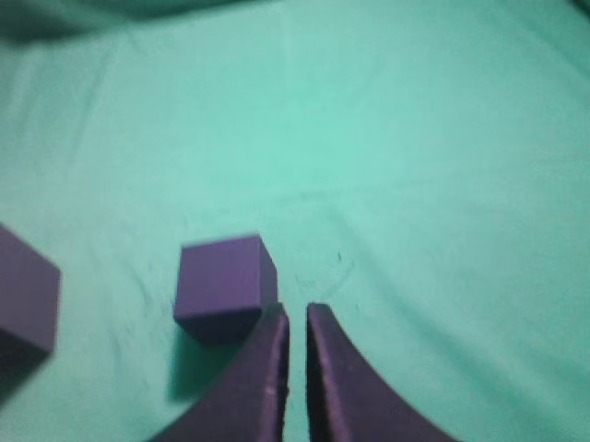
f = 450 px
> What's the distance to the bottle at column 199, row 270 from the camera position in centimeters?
There isn't a bottle in this view.
